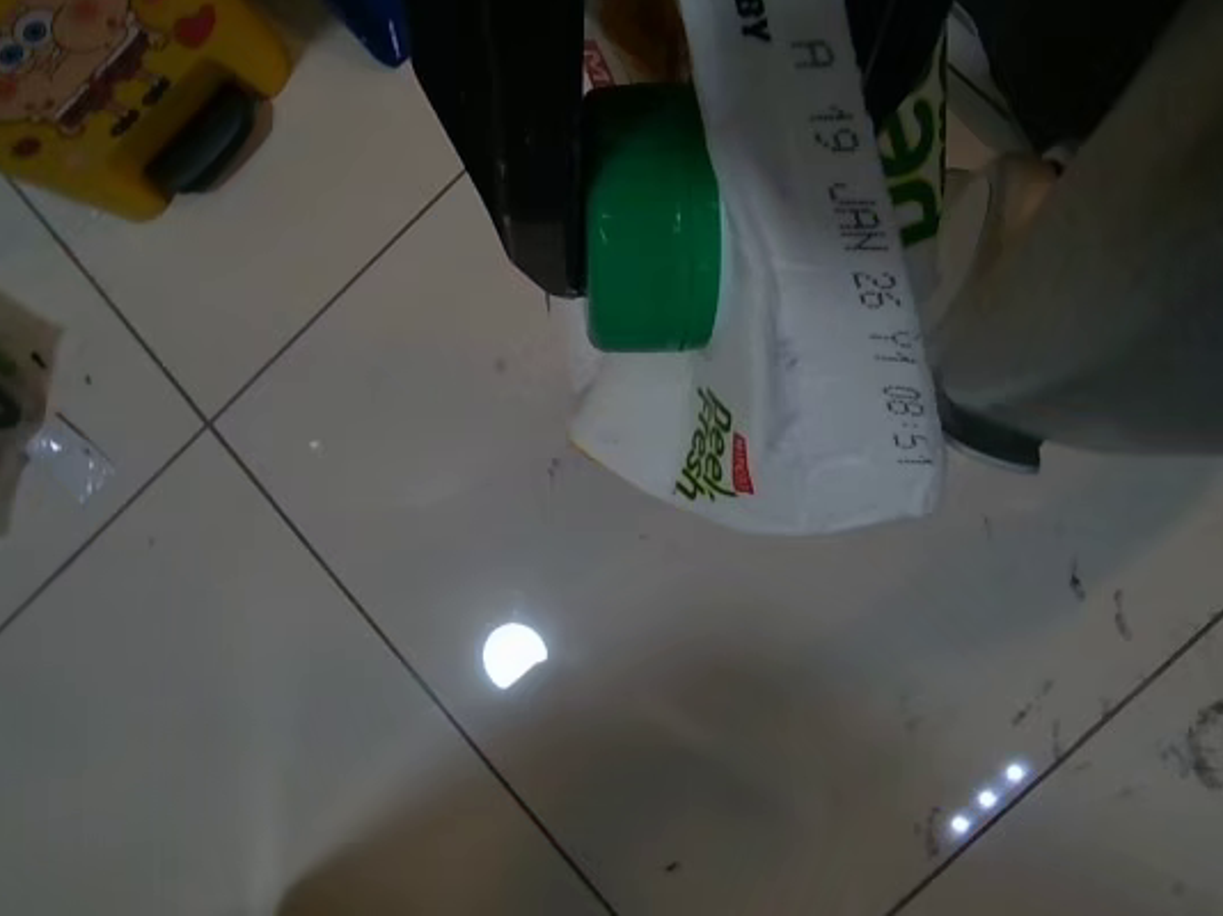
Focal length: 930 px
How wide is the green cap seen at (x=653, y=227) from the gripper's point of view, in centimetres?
About 1.2 cm across.
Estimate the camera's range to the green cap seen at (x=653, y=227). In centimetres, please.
Its depth is about 8.2 cm.
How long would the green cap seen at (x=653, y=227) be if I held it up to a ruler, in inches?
around 1.0 in
